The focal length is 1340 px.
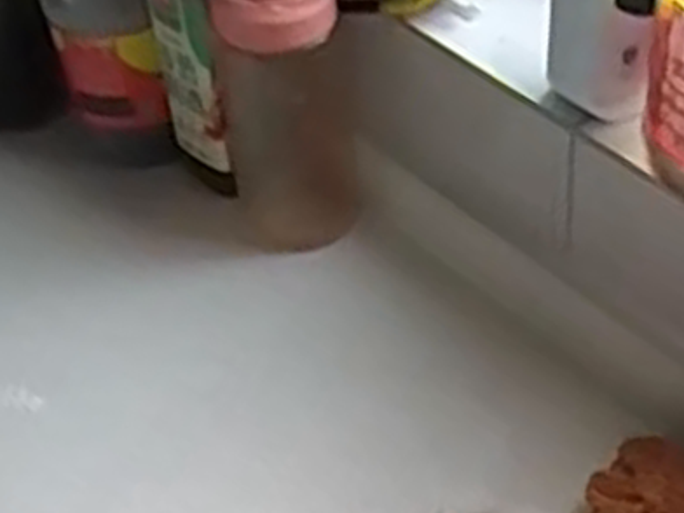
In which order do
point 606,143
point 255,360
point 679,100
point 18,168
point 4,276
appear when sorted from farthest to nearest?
point 18,168
point 4,276
point 255,360
point 606,143
point 679,100

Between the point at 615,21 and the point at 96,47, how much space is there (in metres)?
0.349

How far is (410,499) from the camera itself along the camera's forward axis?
727mm

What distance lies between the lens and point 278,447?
73.9 cm

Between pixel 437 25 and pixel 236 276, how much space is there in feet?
0.659

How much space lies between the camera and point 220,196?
2.837 feet

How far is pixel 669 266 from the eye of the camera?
0.700m

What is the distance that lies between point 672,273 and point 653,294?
0.053 ft

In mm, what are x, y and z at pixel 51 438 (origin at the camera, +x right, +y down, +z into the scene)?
(-158, 100, 739)

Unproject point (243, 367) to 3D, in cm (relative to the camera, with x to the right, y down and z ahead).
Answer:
(-5.7, 6.4, 77.4)

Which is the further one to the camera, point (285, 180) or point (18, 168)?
point (18, 168)

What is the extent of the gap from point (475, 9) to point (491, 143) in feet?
0.277

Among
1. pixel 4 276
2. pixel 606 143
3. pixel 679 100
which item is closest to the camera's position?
pixel 679 100

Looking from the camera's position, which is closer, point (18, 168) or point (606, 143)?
point (606, 143)

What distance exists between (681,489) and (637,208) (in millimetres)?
154

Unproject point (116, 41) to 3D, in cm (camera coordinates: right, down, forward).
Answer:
(-13.7, -13.0, 83.3)

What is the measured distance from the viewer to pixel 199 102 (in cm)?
82.4

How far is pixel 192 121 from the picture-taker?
84.4 cm

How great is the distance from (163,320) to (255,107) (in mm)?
138

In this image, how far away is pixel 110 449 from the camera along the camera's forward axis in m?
0.731

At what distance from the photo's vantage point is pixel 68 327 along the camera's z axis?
0.815 metres

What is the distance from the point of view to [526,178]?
0.806 meters

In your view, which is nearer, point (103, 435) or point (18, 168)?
point (103, 435)
